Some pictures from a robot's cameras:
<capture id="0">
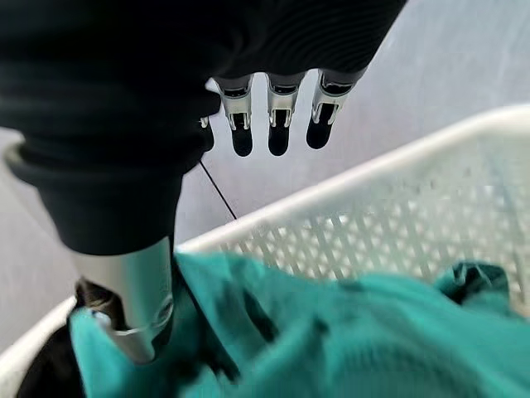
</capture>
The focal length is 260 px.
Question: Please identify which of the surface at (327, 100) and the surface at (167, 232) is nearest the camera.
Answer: the surface at (167, 232)

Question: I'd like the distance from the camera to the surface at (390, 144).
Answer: 375 mm

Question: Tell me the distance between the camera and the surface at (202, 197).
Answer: 610 mm

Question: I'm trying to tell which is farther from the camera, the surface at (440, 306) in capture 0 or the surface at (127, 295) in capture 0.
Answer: the surface at (440, 306) in capture 0

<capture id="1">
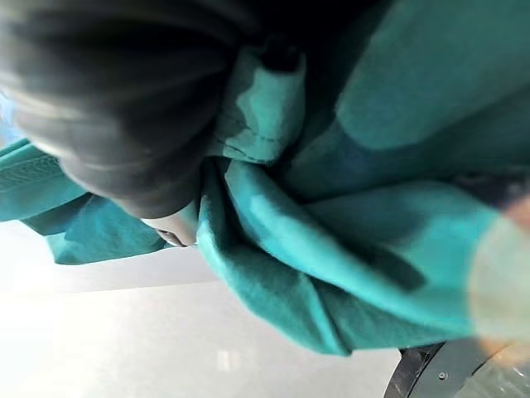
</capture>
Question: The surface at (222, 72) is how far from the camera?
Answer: 66 mm

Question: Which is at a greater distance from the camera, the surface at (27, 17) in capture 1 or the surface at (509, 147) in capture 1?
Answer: the surface at (509, 147) in capture 1

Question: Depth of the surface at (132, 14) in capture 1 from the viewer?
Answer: 47 mm

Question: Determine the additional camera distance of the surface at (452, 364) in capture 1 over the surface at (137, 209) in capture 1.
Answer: 174 mm

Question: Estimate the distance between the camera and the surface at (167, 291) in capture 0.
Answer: 78 mm

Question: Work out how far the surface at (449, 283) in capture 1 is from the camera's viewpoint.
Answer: 75 mm

